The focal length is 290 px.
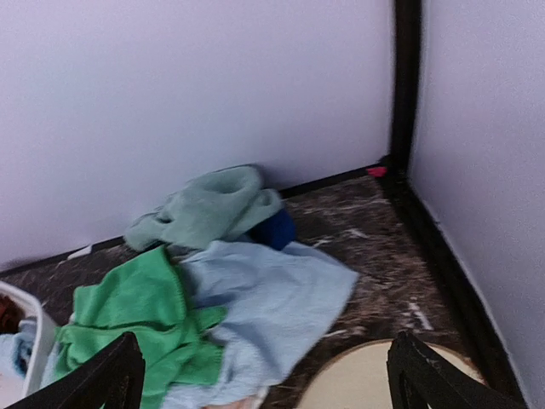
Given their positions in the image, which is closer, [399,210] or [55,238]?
[399,210]

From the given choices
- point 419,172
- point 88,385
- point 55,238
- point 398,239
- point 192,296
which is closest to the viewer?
point 88,385

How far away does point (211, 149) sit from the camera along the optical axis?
0.400 meters

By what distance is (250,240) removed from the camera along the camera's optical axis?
337 millimetres

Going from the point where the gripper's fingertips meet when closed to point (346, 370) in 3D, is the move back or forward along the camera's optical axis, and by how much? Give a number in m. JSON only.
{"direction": "forward", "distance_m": 0.146}

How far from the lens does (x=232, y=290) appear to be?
0.303 metres

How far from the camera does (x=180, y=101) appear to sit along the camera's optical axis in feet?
1.115

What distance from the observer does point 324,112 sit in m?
0.395

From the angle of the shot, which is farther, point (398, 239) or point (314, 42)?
point (398, 239)

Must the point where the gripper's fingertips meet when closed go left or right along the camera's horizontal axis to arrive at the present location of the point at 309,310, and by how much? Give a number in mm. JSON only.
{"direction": "right", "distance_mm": 47}

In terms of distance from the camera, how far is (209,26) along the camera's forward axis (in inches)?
11.10

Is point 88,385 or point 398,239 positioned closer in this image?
point 88,385

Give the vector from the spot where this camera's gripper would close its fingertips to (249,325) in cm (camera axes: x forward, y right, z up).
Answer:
(19.0, -1.6, -7.1)

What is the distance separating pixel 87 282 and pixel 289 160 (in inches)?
14.94

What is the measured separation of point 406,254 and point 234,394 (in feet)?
0.829

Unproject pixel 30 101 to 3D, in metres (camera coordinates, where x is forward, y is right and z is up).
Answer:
(0.278, -0.305, 0.134)

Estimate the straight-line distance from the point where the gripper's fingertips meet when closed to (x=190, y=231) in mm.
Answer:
192

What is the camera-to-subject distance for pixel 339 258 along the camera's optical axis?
0.346 m

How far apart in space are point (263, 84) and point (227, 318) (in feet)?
0.914

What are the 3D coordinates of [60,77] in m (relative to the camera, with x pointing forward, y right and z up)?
(0.273, -0.249, 0.155)

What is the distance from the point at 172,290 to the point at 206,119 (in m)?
0.220

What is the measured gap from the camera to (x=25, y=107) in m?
0.281

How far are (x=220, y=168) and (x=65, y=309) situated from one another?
13.40 inches

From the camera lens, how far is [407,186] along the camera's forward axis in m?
0.433

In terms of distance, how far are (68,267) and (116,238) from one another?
4.27 inches

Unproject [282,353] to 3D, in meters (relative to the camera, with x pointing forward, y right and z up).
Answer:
(0.266, 0.018, -0.148)

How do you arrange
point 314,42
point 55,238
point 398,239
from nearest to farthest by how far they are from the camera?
point 314,42
point 398,239
point 55,238
